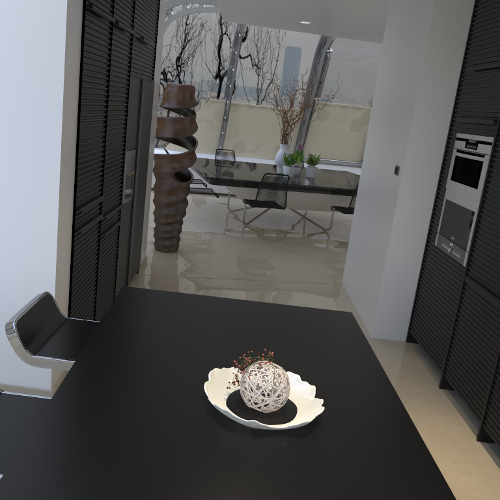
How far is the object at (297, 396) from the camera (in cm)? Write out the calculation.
Opposite edges: (205, 394), (323, 403)
Real size ~ 33.4 cm
Apparent size = sqrt((323 - 205)**2 + (403 - 394)**2) = 118 px
Focal length ~ 580 px
Depth = focal length * real size / apparent size = 580 * 33.4 / 118 = 164.2 cm
